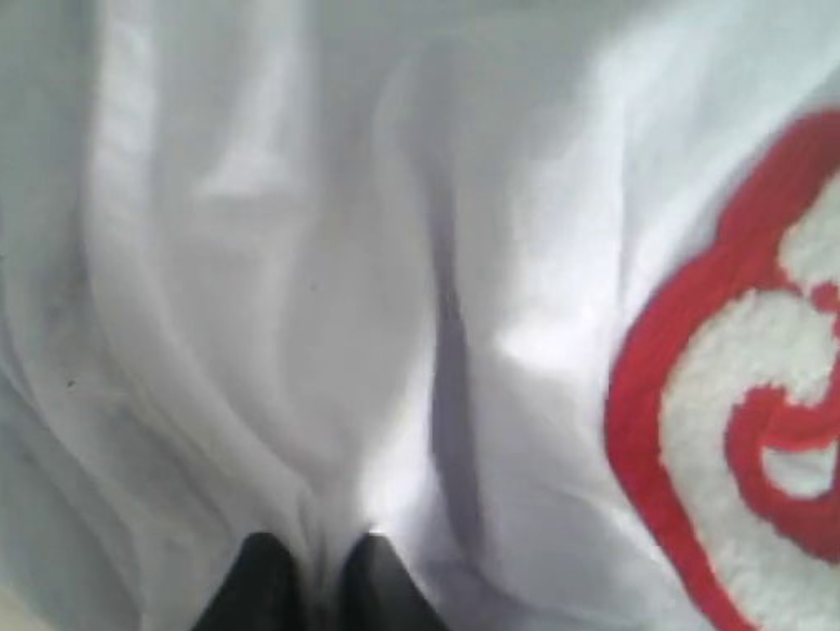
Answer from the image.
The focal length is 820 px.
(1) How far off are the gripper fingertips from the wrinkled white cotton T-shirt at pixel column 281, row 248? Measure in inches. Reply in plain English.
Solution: Straight-line range from the fingertips to the wrinkled white cotton T-shirt at pixel column 281, row 248: 2.2 inches.
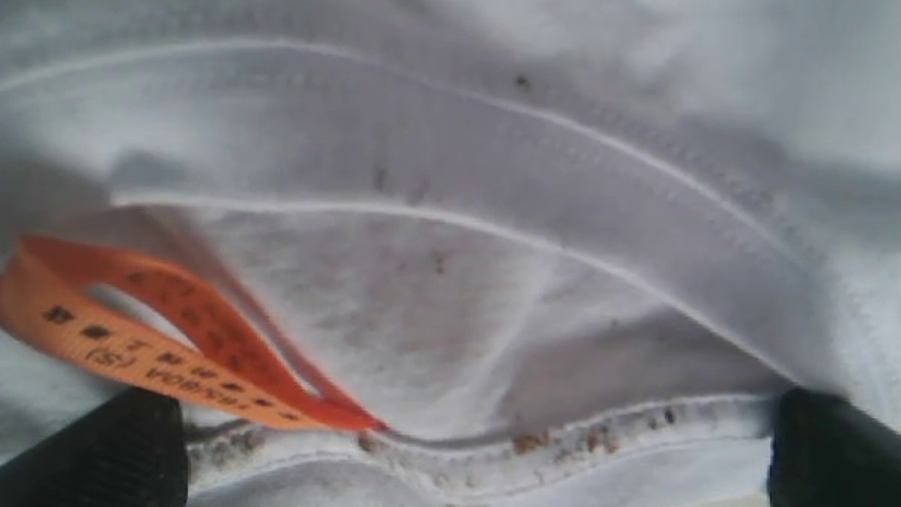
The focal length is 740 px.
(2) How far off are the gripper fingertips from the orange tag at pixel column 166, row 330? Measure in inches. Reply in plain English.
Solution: Straight-line range from the fingertips to the orange tag at pixel column 166, row 330: 2.0 inches.
